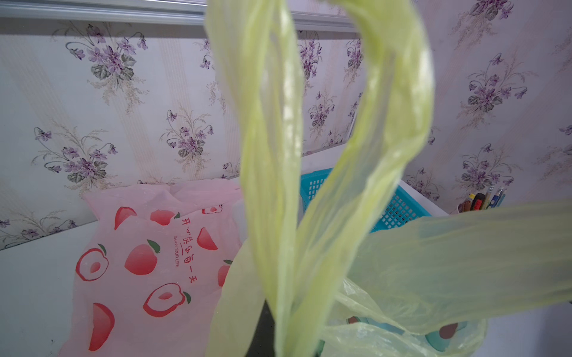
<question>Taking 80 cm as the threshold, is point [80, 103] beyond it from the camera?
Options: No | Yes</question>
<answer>No</answer>
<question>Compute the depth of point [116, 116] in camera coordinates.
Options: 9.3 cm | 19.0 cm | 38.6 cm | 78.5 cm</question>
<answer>38.6 cm</answer>
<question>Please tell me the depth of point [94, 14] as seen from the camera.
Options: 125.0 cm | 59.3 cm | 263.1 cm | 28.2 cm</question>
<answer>28.2 cm</answer>
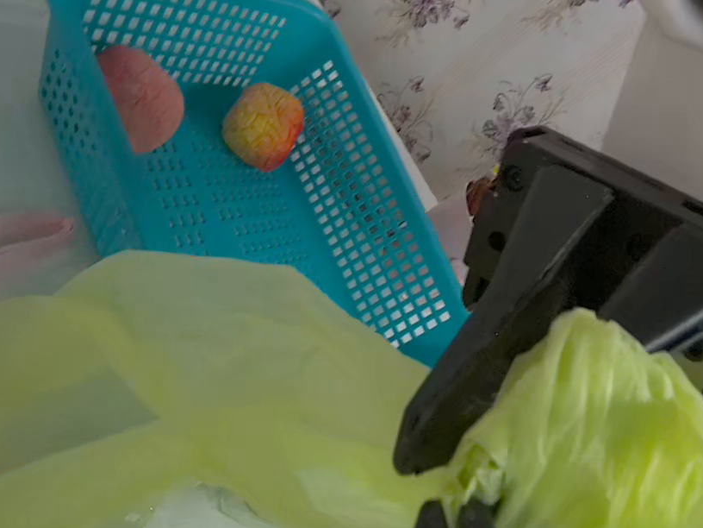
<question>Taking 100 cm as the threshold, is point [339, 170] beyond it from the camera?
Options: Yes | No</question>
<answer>No</answer>
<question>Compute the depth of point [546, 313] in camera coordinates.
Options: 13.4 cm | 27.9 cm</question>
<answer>13.4 cm</answer>
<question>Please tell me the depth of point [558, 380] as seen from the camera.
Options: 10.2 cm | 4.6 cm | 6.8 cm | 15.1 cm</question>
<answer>10.2 cm</answer>
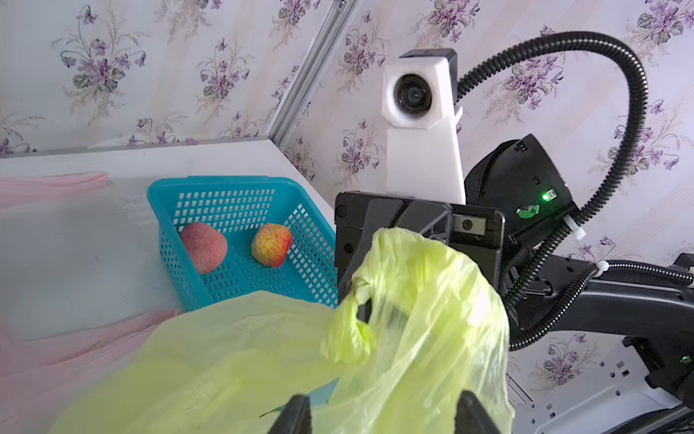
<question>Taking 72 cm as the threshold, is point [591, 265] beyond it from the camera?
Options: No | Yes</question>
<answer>No</answer>
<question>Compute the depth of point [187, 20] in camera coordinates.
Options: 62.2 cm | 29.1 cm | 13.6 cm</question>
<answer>62.2 cm</answer>
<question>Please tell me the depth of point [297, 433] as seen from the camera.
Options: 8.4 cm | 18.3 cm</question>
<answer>8.4 cm</answer>
